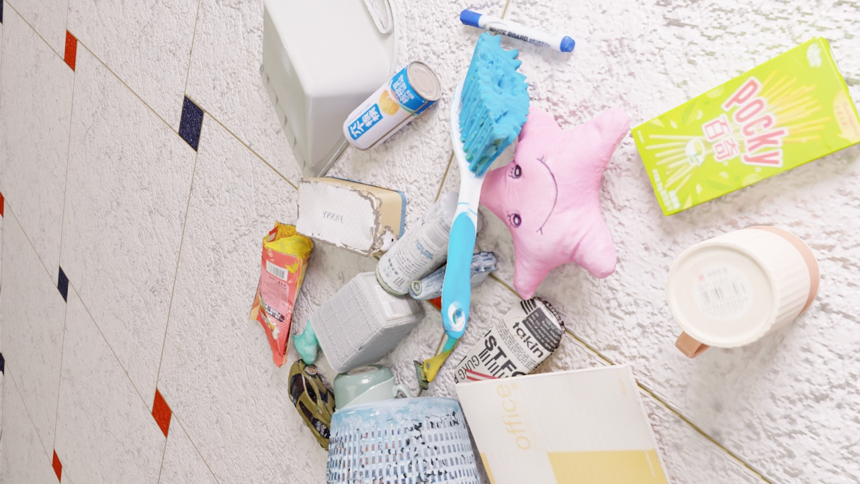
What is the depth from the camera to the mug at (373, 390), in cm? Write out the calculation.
Edge pixels: (335, 406), (411, 392)
Physical size across the line of sight ≈ 10.2 cm
Size in the image = √((411 - 335)² + (406 - 392)²) = 77 px
Focal length ≈ 620 px
Distance from the camera = focal length · physical size / size in the image = 620 · 10.2 / 77 = 82.1 cm
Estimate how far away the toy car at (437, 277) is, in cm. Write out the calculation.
Edge pixels: (408, 294), (497, 260)
Physical size across the line of sight ≈ 10.9 cm
Size in the image = √((497 - 408)² + (294 - 260)²) = 95 px
Distance from the camera = focal length · physical size / size in the image = 620 · 10.9 / 95 = 71.1 cm
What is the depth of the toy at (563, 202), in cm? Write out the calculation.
Edge pixels: (532, 105), (532, 295)
Physical size across the line of sight ≈ 18.7 cm
Size in the image = 295 - 105 = 190 px
Distance from the camera = focal length · physical size / size in the image = 620 · 18.7 / 190 = 61.0 cm
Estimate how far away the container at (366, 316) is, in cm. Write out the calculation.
Edge pixels: (333, 370), (414, 299)
Physical size across the line of sight ≈ 13.9 cm
Size in the image = √((414 - 333)² + (370 - 299)²) = 108 px
Distance from the camera = focal length · physical size / size in the image = 620 · 13.9 / 108 = 79.8 cm
